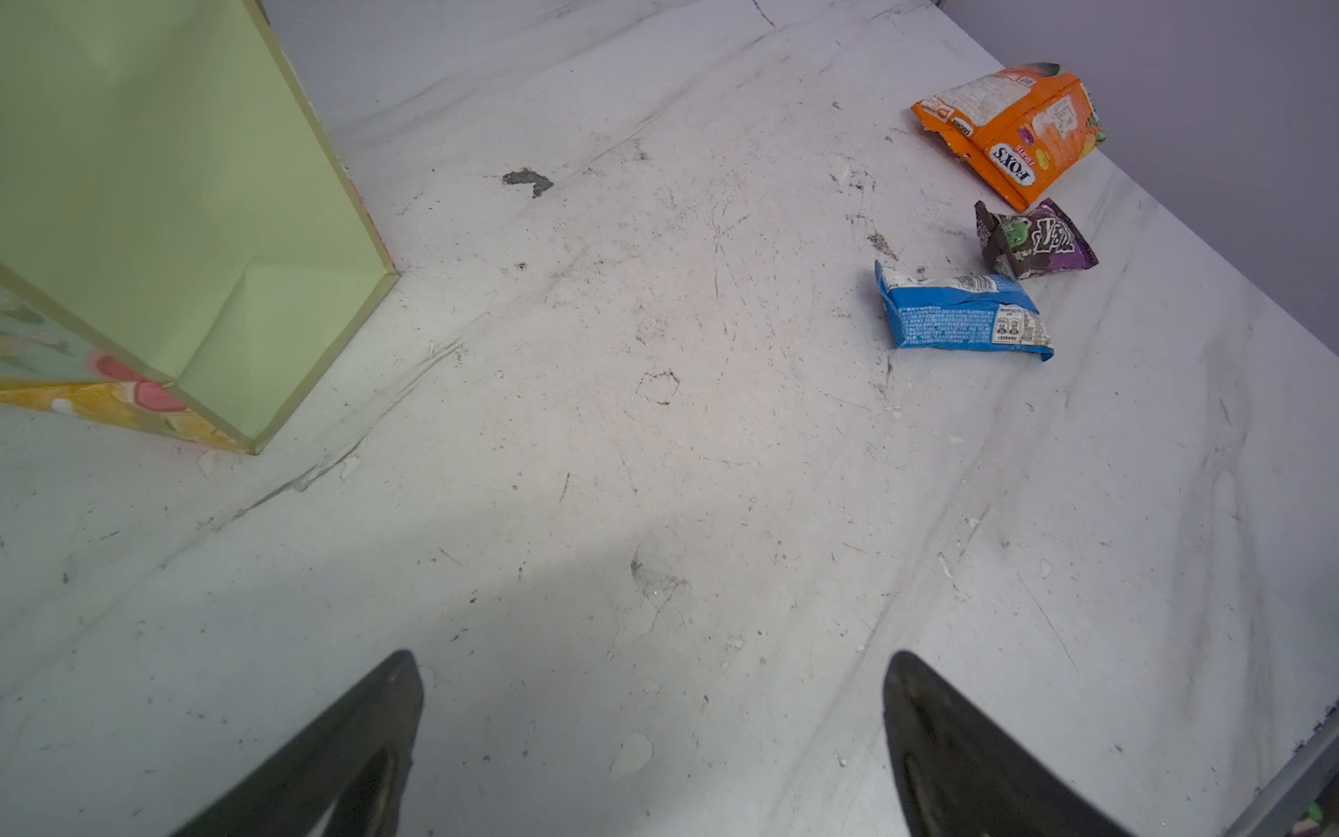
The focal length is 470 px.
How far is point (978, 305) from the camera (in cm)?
29.8
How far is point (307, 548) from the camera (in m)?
0.19
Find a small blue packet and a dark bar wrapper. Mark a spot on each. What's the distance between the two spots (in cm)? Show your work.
Small blue packet: at (973, 312), depth ≈ 29.7 cm
Dark bar wrapper: at (1034, 242), depth ≈ 32.9 cm
Gap in the image plane ≈ 8.3 cm
Depth gap = 32.9 − 29.7 = 3.2 cm
Straight-line distance = √(gap in the image plane² + depth gap²) = √(8.3² + 3.2²) = 8.9 cm
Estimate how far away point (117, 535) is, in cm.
18.2
